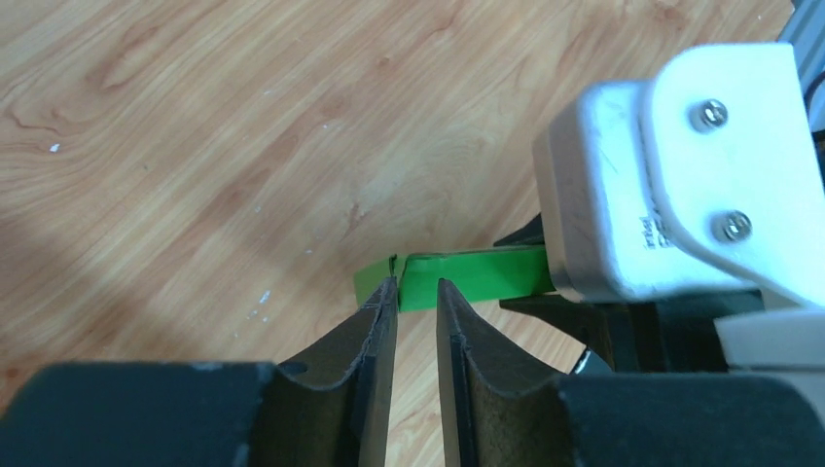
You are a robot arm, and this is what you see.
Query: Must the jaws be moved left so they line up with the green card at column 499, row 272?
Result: no
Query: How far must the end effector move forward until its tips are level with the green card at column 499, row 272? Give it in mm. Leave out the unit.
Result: 30
